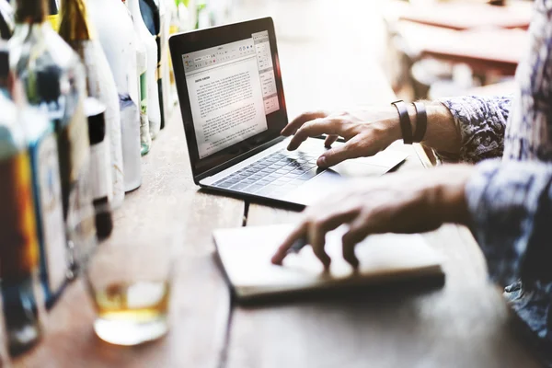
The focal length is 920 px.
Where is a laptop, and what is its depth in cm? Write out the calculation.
Location: (250, 119)
Edges: (177, 34), (318, 198)
Size in the image = √((318 - 177)² + (198 - 34)²) = 216 px
Real size ≈ 29.5 cm
Distance from the camera = focal length · real size / size in the image = 920 · 29.5 / 216 = 125.6 cm
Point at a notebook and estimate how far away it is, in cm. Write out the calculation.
Location: (309, 270)
Edges: (221, 263), (442, 259)
Size in the image = √((442 - 221)² + (263 - 259)²) = 221 px
Real size ≈ 23.0 cm
Distance from the camera = focal length · real size / size in the image = 920 · 23.0 / 221 = 95.7 cm
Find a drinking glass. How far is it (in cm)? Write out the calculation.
Location: (132, 288)
Edges: (123, 344), (139, 232)
Size in the image = √((139 - 123)² + (344 - 232)²) = 113 px
Real size ≈ 10.6 cm
Distance from the camera = focal length · real size / size in the image = 920 · 10.6 / 113 = 86.3 cm
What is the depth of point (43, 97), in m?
0.93
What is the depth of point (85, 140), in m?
0.96
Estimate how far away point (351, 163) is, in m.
1.29
